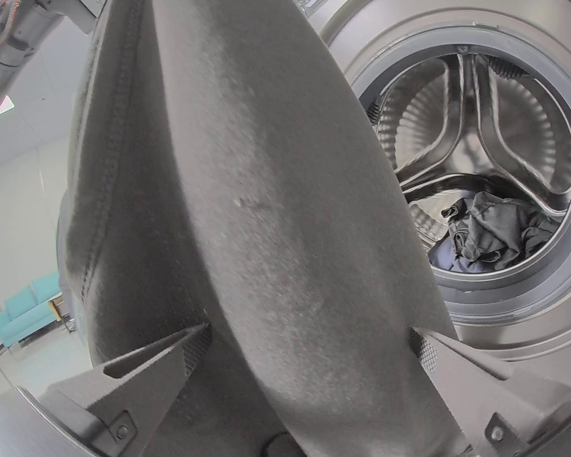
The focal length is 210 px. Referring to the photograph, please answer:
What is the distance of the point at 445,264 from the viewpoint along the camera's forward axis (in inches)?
13.77

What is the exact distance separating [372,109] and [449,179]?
288mm

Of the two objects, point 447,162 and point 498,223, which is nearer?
point 498,223

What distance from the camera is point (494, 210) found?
229mm

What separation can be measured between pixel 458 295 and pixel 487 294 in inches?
1.54

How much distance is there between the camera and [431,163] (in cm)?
39.9

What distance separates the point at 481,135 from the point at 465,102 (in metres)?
0.074

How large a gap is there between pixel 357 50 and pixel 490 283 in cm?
33.6

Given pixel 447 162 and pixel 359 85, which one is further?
pixel 447 162

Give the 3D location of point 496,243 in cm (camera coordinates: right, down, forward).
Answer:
(31.0, 2.5, 22.3)

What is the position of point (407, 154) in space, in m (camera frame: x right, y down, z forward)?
(0.292, -0.180, 0.443)

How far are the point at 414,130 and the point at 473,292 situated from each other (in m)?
0.373

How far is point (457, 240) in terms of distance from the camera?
0.952ft

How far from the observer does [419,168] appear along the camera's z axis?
0.429 meters

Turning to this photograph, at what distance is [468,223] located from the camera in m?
0.258

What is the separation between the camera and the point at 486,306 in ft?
0.587

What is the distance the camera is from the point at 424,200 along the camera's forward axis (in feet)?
1.481

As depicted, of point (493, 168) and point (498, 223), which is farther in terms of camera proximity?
point (493, 168)

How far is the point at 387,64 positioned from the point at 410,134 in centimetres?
32.4

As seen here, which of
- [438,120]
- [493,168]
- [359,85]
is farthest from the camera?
[438,120]

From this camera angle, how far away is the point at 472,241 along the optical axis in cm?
24.1

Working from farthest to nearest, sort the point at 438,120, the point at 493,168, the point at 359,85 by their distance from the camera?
the point at 438,120 → the point at 493,168 → the point at 359,85

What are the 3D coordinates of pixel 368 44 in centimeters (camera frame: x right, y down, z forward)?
(8.5, -19.9, 17.0)
